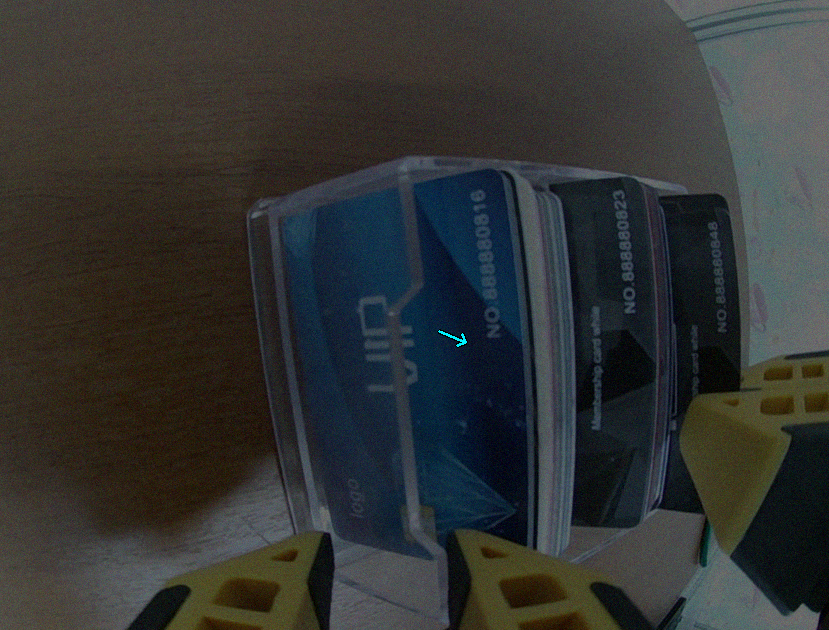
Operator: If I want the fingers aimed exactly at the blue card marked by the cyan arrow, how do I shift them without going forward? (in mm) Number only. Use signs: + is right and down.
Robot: +9, -48
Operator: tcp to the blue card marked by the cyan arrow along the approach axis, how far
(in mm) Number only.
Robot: 7
